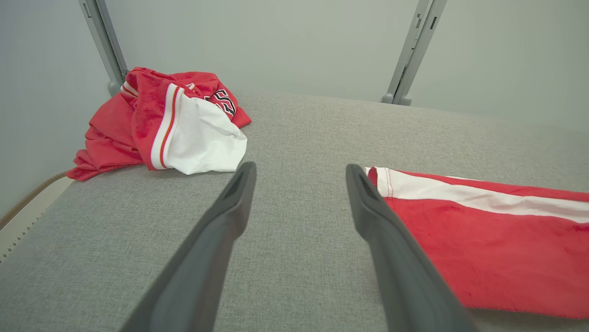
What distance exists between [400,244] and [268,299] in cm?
16.4

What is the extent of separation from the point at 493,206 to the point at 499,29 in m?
0.75

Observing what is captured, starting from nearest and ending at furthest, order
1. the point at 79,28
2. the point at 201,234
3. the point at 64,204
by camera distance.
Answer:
the point at 201,234, the point at 64,204, the point at 79,28

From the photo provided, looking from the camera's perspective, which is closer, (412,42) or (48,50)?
(48,50)

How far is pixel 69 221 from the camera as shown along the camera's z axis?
226 millimetres

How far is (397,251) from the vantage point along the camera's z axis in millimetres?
64

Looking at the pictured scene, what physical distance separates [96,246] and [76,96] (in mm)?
596

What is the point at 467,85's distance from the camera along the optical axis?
0.78 metres

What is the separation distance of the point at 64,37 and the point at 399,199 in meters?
0.82

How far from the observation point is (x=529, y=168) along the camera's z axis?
333mm

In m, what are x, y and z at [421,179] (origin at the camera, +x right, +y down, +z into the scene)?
(0.147, 0.024, 0.256)

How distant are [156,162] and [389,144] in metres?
0.32

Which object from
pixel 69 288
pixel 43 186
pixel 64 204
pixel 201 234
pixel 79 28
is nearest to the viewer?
pixel 201 234

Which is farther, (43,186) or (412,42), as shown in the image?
(412,42)

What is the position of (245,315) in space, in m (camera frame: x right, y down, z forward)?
(-0.039, 0.129, 0.180)

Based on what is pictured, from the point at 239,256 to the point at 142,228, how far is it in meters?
0.10

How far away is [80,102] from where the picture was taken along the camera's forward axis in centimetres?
58.8

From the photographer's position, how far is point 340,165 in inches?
11.90

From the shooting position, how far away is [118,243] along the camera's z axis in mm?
210

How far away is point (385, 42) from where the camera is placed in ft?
2.36

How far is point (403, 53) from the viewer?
2.426 ft

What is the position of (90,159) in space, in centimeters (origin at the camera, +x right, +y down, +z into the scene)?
(-26.0, 0.2, 27.7)

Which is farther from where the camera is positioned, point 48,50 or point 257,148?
point 48,50
